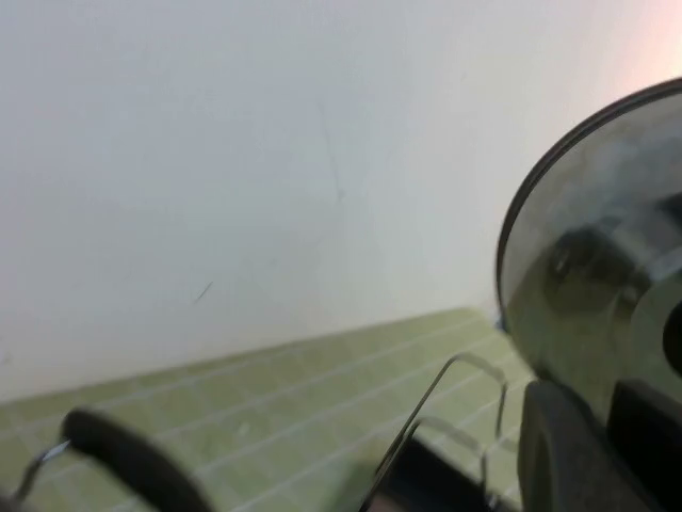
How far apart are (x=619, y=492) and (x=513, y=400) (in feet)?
2.547

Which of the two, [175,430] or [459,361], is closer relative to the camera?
[175,430]

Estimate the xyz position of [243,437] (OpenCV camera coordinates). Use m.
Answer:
(-0.078, 0.144, 0.539)

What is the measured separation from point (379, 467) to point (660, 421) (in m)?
0.511

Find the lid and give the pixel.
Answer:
[597, 236]

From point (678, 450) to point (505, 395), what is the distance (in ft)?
2.467

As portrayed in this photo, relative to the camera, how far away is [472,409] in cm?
75.2

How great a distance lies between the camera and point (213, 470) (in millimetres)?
487

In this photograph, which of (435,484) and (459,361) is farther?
(459,361)

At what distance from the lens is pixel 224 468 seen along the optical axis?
1.624 feet

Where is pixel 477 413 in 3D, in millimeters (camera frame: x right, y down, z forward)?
(163, 172, 747)

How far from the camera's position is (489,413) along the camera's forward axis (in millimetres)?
761

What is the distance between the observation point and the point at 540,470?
9.8 centimetres

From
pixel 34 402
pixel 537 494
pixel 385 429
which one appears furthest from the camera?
pixel 385 429

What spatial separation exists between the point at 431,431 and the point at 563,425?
0.601m

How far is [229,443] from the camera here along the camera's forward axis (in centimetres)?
52.5

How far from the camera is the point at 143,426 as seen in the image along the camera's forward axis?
49.7cm

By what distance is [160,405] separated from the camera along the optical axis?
20.58 inches
